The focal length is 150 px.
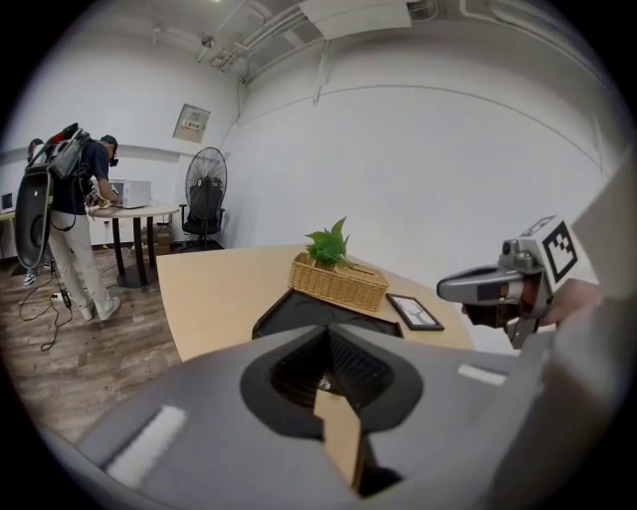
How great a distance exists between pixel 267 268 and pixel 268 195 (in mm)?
1235

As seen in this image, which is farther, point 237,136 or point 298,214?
point 237,136

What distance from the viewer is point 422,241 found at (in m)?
0.80

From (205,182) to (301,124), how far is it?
4.683ft

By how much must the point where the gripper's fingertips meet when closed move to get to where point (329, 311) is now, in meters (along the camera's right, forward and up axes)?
(0.011, 0.174, -0.062)

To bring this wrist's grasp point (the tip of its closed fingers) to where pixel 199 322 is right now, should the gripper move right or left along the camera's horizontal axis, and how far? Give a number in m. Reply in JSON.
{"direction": "left", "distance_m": 0.247}

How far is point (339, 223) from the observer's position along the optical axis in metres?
0.48

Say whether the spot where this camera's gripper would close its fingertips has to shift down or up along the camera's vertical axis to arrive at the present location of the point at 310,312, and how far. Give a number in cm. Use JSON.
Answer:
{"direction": "down", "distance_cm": 5.7}

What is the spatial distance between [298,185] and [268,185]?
17.58 inches

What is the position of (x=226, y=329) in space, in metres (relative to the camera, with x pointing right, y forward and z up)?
(-0.183, 0.247, -0.149)

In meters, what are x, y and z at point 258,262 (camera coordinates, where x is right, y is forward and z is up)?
(-0.246, 0.569, -0.037)

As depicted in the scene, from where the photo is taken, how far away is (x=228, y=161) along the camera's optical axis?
198.8 cm

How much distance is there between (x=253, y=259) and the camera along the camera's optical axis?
58.3cm

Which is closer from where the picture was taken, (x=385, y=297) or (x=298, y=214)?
(x=385, y=297)

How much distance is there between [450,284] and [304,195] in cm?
126.5

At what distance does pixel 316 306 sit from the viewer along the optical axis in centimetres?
28.9

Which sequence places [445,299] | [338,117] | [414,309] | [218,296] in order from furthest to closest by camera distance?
[338,117], [414,309], [218,296], [445,299]

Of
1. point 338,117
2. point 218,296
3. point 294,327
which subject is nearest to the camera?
point 294,327

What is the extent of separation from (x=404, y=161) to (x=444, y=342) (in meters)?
0.98

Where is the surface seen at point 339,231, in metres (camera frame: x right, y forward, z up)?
(0.065, 0.487, 0.071)

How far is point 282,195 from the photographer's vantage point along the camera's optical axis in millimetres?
1393

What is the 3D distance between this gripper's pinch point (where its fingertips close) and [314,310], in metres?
0.18

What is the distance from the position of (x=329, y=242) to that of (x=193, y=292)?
39.6 centimetres

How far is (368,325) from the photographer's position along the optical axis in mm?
269

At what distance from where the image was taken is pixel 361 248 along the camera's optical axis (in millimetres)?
1018

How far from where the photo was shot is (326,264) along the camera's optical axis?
49.8 cm

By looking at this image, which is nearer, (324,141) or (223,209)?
(324,141)
